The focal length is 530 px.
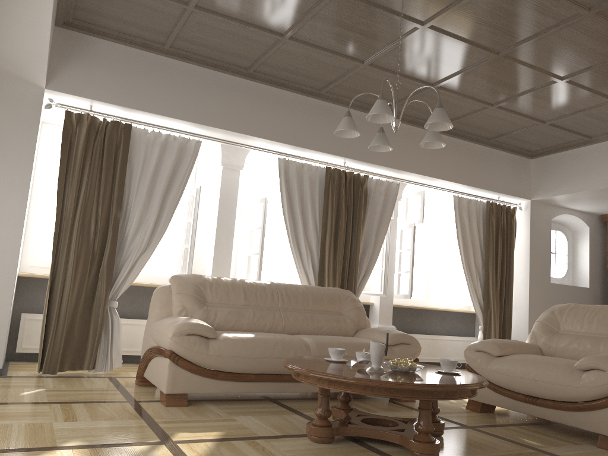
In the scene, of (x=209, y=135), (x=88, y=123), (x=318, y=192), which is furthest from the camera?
(x=318, y=192)

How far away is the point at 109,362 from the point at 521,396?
3.29m

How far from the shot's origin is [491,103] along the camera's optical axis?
5407mm

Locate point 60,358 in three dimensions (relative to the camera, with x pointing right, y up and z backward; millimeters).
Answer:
(-2000, -1069, -4320)

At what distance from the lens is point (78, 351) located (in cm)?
443

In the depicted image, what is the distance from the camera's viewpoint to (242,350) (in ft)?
11.9

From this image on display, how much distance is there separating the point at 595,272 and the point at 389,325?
331cm

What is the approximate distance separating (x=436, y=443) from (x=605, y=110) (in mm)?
4271

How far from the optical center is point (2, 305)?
13.3 ft

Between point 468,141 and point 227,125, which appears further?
point 468,141

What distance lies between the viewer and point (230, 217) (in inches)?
218

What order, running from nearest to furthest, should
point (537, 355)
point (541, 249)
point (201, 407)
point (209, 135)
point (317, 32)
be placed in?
point (201, 407)
point (537, 355)
point (317, 32)
point (209, 135)
point (541, 249)

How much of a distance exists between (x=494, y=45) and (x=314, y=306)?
2631mm

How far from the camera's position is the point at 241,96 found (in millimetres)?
5131

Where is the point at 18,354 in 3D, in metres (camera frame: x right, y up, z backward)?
(-2.62, -1.16, -4.84)

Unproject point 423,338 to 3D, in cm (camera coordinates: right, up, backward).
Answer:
(156, -144, -689)

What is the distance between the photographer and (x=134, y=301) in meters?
5.36

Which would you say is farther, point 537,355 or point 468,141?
point 468,141

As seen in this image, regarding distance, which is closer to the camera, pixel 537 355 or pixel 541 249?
pixel 537 355

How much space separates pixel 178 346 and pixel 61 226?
69.3 inches

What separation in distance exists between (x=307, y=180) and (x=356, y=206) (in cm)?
63

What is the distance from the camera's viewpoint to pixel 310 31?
426 cm

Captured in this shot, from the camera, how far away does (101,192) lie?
14.9 ft
